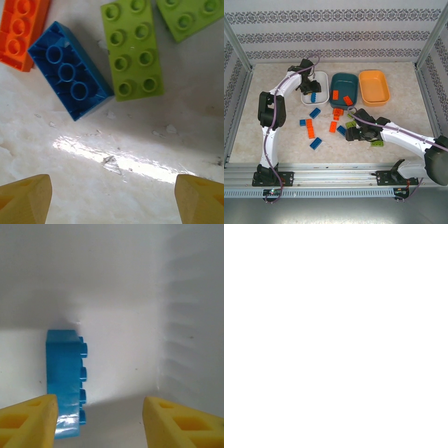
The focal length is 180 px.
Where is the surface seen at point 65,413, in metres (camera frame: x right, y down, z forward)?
(-0.028, 0.046, 0.107)

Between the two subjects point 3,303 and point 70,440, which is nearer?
point 3,303

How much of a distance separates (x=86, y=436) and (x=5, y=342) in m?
0.106

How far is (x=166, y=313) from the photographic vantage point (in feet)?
0.468

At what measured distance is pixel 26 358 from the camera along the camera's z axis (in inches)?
4.96

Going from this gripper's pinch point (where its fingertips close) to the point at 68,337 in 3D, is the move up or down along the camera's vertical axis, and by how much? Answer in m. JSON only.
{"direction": "up", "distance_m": 0.034}

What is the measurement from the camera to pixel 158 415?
73 mm

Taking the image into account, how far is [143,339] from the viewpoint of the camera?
0.154 meters

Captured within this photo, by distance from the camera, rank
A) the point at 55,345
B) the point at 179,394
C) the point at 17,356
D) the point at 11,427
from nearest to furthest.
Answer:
1. the point at 11,427
2. the point at 55,345
3. the point at 17,356
4. the point at 179,394

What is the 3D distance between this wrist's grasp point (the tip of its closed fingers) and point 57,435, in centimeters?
4.2

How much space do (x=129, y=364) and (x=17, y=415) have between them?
0.102m

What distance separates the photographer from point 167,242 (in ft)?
0.423

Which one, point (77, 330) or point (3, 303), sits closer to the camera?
point (3, 303)

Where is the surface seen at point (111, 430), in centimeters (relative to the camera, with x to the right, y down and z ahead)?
(0.0, 8.6, 16.7)

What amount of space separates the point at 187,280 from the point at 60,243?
0.086 m

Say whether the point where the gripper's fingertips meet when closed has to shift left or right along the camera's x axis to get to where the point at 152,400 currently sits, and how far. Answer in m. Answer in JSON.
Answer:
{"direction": "right", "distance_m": 0.024}

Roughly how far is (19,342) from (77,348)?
48 millimetres

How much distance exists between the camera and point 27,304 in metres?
0.117

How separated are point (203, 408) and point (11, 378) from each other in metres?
0.134

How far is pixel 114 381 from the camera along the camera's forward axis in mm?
155

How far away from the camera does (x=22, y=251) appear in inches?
4.25

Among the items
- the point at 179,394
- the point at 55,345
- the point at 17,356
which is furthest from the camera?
the point at 179,394

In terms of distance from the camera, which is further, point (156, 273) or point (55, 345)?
point (156, 273)

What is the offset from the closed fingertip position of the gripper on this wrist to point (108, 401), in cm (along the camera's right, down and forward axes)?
(0.2, 2.1, 6.4)

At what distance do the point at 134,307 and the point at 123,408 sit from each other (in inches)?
3.53

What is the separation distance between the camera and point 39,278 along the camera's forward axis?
11.5 cm

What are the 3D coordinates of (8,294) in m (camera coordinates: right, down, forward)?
(-0.065, -0.026, 0.111)
